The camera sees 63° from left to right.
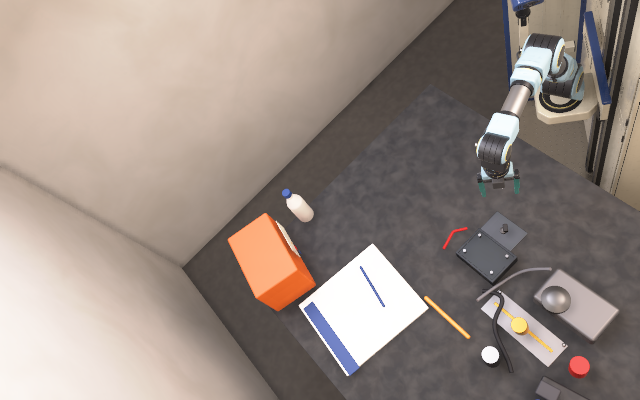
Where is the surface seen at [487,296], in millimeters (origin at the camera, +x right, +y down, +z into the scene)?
(552, 318, 1738)

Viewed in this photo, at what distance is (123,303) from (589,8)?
2187 millimetres

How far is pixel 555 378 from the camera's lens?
5.141 feet

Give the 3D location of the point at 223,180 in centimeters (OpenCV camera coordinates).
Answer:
(-56.2, -11.3, 306.8)

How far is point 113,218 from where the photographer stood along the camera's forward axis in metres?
2.72

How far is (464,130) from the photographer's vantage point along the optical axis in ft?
6.68

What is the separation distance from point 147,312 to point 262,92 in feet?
4.30

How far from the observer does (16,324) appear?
1362mm

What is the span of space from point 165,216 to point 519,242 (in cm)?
192.8

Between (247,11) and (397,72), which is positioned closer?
(247,11)

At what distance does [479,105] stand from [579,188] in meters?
1.36

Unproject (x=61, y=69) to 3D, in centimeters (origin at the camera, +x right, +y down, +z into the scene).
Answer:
(-103.5, -52.2, 211.0)

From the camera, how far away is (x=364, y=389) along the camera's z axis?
1.75m

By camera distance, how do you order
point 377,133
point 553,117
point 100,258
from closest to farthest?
point 553,117
point 100,258
point 377,133

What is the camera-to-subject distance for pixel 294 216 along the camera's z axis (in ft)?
10.37

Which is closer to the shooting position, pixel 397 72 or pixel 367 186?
pixel 367 186

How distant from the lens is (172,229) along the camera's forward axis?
9.962 feet

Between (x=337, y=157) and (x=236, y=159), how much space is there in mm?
623

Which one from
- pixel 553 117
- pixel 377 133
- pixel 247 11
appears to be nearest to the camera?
pixel 553 117

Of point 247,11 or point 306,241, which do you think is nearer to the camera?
point 306,241

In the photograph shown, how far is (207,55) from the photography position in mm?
2504

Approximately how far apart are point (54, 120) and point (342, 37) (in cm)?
158.7

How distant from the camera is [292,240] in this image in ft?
6.87
